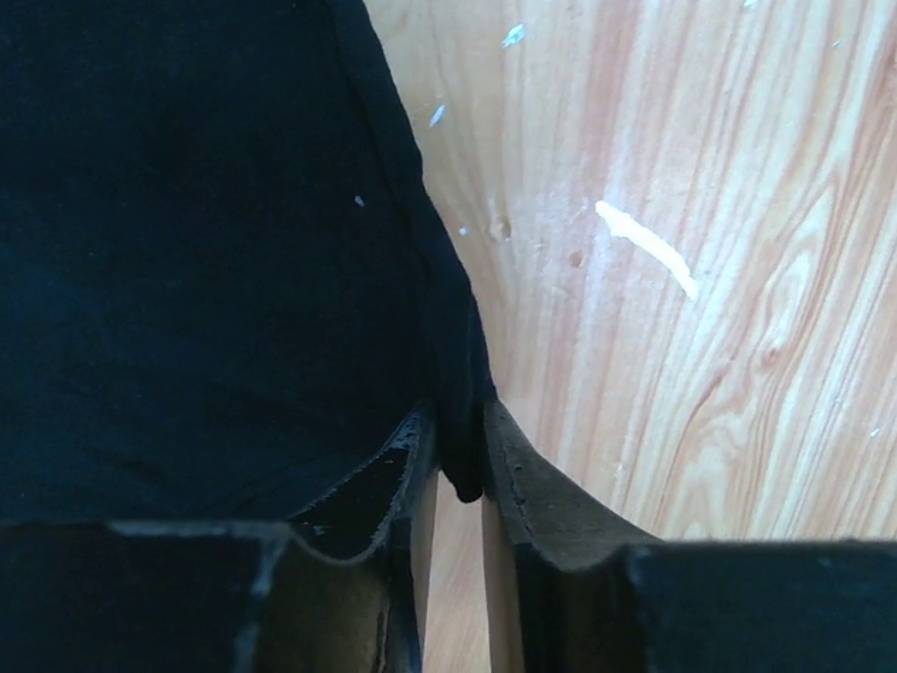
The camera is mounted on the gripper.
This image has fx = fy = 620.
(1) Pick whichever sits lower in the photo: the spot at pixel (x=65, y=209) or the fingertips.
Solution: the fingertips
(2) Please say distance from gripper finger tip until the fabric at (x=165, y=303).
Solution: 72 millimetres
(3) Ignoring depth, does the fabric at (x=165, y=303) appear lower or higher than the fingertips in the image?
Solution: higher
